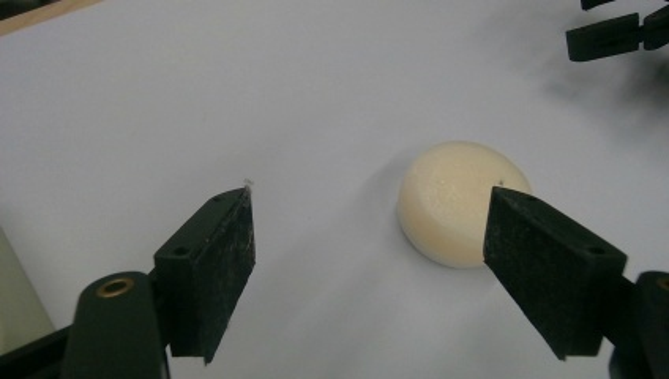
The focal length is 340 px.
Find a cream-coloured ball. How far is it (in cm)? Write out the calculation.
Location: (456, 171)
Edges: (422, 251), (490, 148)
Size in pixels = √((490 − 422)² + (251 − 148)²) = 123 px
True size ≈ 6.6 cm
Distance = focal length × true size ÷ size in pixels = 340 × 6.6 ÷ 123 = 18.2 cm
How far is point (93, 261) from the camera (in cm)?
18.1
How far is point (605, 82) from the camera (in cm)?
27.4
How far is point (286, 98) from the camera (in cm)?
25.2
